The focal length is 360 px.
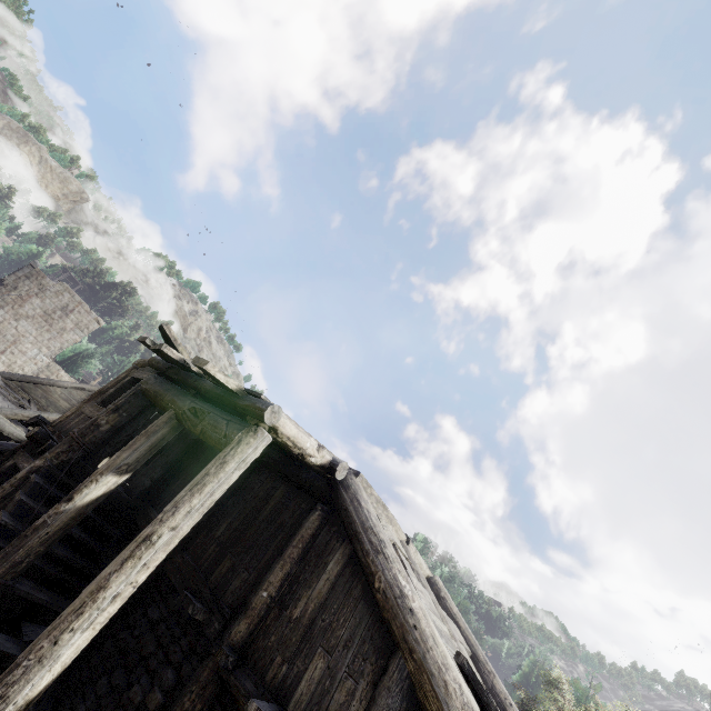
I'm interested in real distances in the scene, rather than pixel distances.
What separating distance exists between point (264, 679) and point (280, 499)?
104 inches

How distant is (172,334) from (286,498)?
4040mm

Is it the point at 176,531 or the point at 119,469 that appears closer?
the point at 176,531

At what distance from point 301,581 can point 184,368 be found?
439 centimetres

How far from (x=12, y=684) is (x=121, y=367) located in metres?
77.8

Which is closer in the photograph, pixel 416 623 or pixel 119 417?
pixel 416 623

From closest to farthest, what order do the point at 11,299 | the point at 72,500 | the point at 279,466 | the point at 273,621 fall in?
the point at 273,621, the point at 72,500, the point at 279,466, the point at 11,299

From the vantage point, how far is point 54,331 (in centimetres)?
2714

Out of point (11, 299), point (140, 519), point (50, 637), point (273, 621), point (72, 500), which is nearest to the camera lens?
point (50, 637)

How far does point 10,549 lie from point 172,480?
3602 mm

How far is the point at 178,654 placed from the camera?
17.4ft

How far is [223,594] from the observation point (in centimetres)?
577

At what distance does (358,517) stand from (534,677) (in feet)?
144

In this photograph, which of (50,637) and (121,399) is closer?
(50,637)

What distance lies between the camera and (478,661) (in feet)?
24.2

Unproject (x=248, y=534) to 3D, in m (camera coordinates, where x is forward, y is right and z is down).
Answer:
(6.49, -1.96, 3.28)

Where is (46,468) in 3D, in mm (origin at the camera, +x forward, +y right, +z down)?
(6730, -5858, 2135)

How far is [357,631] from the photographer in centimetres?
467

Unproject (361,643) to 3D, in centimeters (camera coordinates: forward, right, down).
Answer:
(455, 8, 369)

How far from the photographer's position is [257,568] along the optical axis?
5.92 meters

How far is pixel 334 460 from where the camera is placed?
631 centimetres

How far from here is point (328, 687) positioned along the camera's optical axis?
4.33 meters

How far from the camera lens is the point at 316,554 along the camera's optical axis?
5.68 meters
